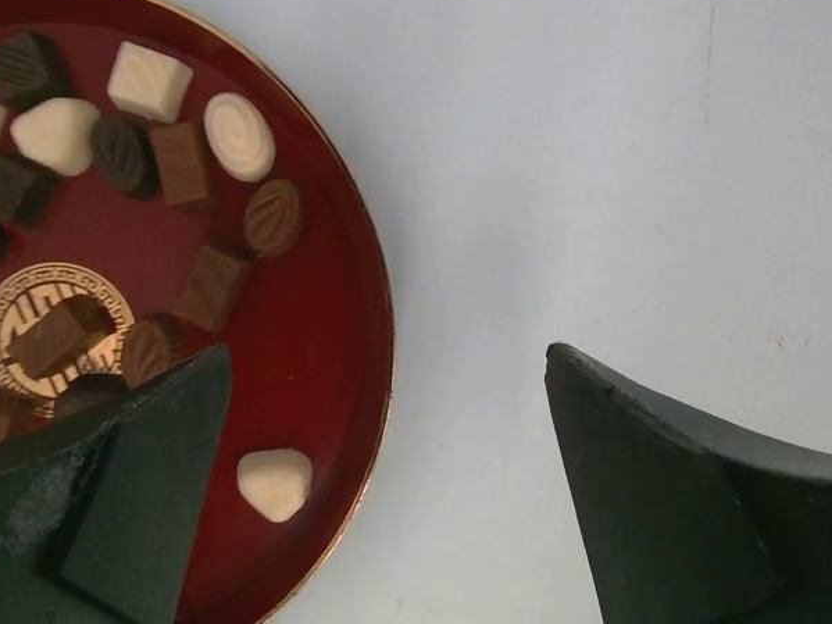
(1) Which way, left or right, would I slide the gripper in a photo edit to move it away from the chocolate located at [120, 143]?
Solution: Right.
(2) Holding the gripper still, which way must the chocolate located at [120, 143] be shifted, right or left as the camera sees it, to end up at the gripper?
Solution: Right.
